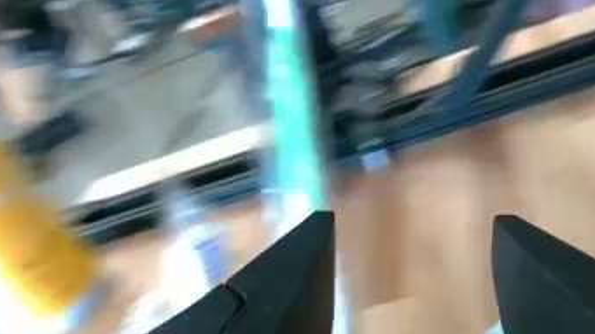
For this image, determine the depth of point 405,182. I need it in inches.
Depth: 20.3 inches.
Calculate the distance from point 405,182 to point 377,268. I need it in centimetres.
About 10.8 centimetres apart.
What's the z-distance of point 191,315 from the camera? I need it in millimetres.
I'd say 70 millimetres.
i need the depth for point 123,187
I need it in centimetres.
I'd estimate 79.7 centimetres.
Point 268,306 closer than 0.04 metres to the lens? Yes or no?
no
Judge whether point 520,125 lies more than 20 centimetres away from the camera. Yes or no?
yes
